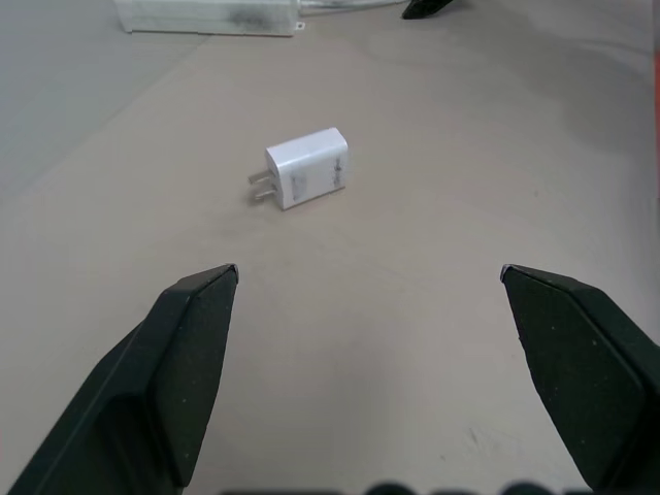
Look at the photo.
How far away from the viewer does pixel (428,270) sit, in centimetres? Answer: Close to 20.6 cm.
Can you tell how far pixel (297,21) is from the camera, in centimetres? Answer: 35.9 cm or so.
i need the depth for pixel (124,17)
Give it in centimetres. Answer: It's roughly 36.5 cm from the lens.
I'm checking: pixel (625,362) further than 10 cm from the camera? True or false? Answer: False
